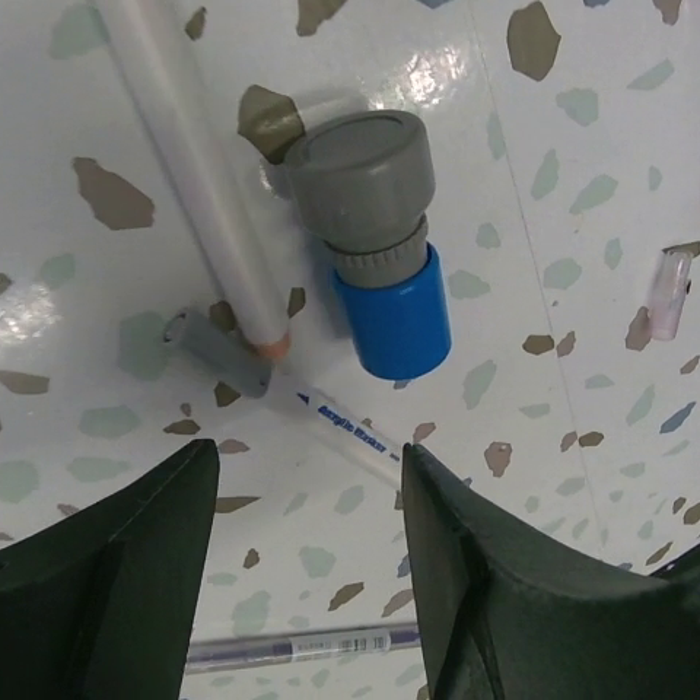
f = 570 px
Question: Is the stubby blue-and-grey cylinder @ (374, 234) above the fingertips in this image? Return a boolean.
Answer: True

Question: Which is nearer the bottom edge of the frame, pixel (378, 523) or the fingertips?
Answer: Pixel (378, 523)

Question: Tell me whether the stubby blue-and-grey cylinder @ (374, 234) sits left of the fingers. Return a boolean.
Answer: False

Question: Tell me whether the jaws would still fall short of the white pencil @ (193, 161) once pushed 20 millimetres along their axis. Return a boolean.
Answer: True

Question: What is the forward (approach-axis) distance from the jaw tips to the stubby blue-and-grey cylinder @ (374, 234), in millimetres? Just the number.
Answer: 22

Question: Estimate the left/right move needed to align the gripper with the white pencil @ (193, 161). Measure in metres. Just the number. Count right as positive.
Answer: -0.025

